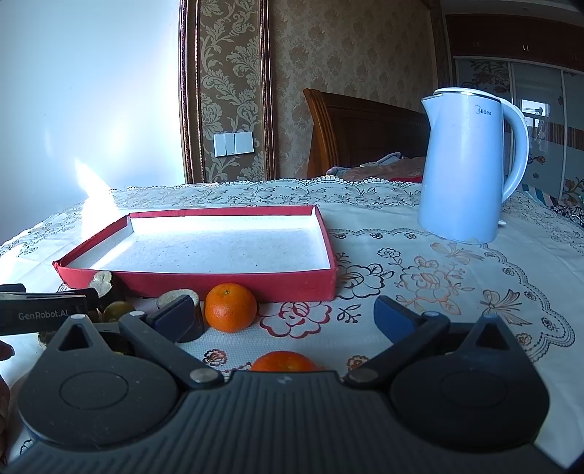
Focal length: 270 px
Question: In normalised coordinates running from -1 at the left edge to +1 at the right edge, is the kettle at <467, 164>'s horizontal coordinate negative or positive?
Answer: positive

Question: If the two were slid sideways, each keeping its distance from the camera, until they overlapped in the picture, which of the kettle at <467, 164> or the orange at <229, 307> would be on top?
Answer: the orange

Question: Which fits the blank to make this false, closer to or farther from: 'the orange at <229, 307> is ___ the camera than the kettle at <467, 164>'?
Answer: farther from

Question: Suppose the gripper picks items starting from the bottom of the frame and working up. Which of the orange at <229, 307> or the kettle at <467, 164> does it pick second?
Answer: the kettle

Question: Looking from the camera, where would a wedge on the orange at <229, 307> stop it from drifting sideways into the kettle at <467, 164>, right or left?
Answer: right

